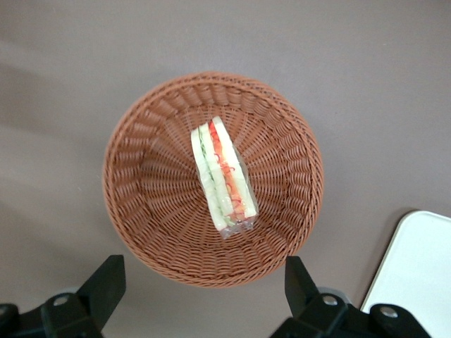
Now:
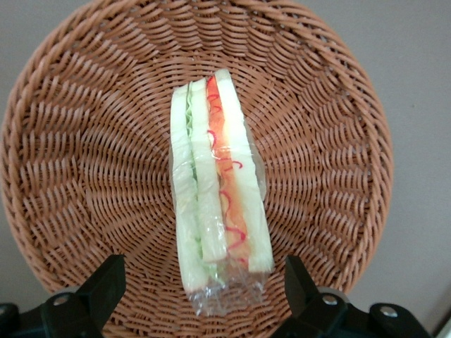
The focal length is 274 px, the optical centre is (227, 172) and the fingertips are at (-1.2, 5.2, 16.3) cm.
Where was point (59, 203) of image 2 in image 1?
[135, 209]
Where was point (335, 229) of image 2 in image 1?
[299, 195]
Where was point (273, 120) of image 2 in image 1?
[251, 138]
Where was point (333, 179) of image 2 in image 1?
[293, 166]
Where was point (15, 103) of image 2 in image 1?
[109, 156]
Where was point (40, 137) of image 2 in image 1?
[121, 172]
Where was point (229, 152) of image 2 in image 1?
[227, 163]
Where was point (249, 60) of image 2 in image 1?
[231, 105]
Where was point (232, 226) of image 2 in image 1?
[234, 198]
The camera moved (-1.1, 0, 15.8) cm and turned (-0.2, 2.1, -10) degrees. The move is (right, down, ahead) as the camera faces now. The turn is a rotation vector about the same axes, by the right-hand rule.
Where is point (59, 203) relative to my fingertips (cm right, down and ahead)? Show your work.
Match in image 1: (135, 209)
Lens distortion: small
Corrected for the turn = (135, 209) rotated by (0.2, -2.1, 10) degrees = (119, 191)
Disparity in x = 119 − 59 = 60 px
Pixels from centre = 119 − 227 = -108 px
Depth = (focal length × move right − pixels from centre × move ahead) ÷ disparity = (274 × (-1.1) − (-108) × 15.8) ÷ 60 = (-301.4 − (-1706.4)) ÷ 60 = 1405 ÷ 60 = 23.4 cm
Right of the camera = (x − centre x) × depth ÷ focal length = (59 − 227) × 23.4 ÷ 274 = -14.3 cm
Down from the camera = (y − centre y) × depth ÷ focal length = (203 − 172) × 23.4 ÷ 274 = 2.6 cm
Offset = (right, down, depth) − fingertips = (-14.3, 2.6, 23.4) − (-1.2, 5.2, 16.3) = (-13.1, -2.6, 7.1) cm
Between the fingers? no
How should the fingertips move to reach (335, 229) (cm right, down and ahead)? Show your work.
Match in image 1: (299, 195)
Lens distortion: small
Corrected for the turn = (299, 195) rotated by (0.2, -2.1, 10) degrees = (283, 205)
Disparity in x = 283 − 335 = -52 px
Pixels from centre = 283 − 227 = 56 px
Depth = (focal length × move right − pixels from centre × move ahead) ÷ disparity = (274 × (-1.1) − 56 × 15.8) ÷ (-52) = (-301.4 − 884.8) ÷ (-52) = -1186.2 ÷ (-52) = 22.8 cm
Right of the camera = (x − centre x) × depth ÷ focal length = (335 − 227) × 22.8 ÷ 274 = 9.0 cm
Down from the camera = (y − centre y) × depth ÷ focal length = (229 − 172) × 22.8 ÷ 274 = 4.7 cm
Offset = (right, down, depth) − fingertips = (9.0, 4.7, 22.8) − (-1.2, 5.2, 16.3) = (10.2, -0.5, 6.5) cm
Between the fingers? no
